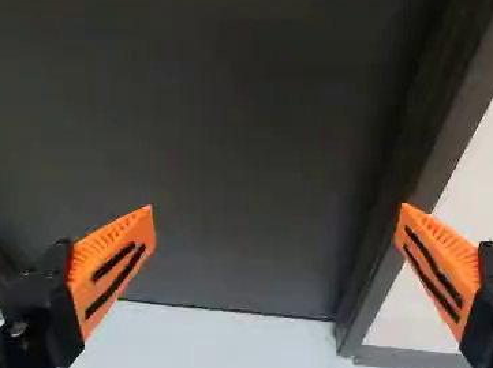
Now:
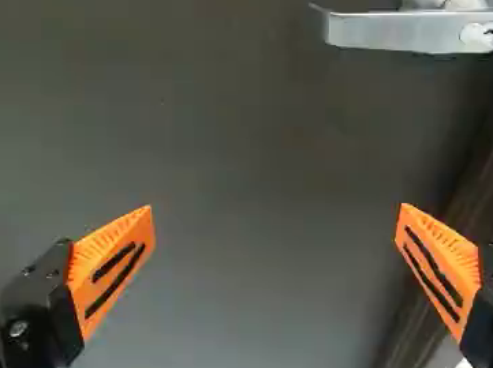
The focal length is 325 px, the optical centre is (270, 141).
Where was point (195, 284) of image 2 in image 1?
[181, 186]
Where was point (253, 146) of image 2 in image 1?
[228, 28]
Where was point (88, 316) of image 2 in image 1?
on the gripper
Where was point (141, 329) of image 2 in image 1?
hidden
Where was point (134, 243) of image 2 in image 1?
on the gripper
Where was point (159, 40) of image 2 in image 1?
out of view
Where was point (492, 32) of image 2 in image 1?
out of view
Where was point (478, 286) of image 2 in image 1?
on the gripper
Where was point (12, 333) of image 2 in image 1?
on the gripper
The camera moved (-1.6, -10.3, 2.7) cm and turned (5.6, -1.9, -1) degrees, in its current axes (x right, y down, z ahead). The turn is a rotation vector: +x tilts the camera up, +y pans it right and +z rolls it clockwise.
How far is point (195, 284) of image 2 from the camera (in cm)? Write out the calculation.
Same point in image 1: (181, 186)
Lens distortion: small
With the camera's turn undone = (181, 186) rotated by (-5.6, 1.9, 1) degrees = (190, 217)
Parallax in y = 217 − 284 = -67 px
Pixels from centre = 217 − 141 = 76 px
Depth = (focal length × move down − pixels from centre × move ahead) ÷ parallax = (325 × (-10.3) − 76 × 2.7) ÷ (-67) = (-3347.5 − 205.2) ÷ (-67) = -3552.7 ÷ (-67) = 53.0 cm
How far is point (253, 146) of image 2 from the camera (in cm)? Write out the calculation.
Same point in image 1: (228, 28)
Lens distortion: small
With the camera's turn undone = (228, 28) rotated by (-5.6, 1.9, 1) degrees = (242, 62)
Parallax in y = 62 − 146 = -84 px
Pixels from centre = 62 − 141 = -79 px
Depth = (focal length × move down − pixels from centre × move ahead) ÷ parallax = (325 × (-10.3) − (-79) × 2.7) ÷ (-84) = (-3347.5 − (-213.3)) ÷ (-84) = -3134.2 ÷ (-84) = 37.3 cm
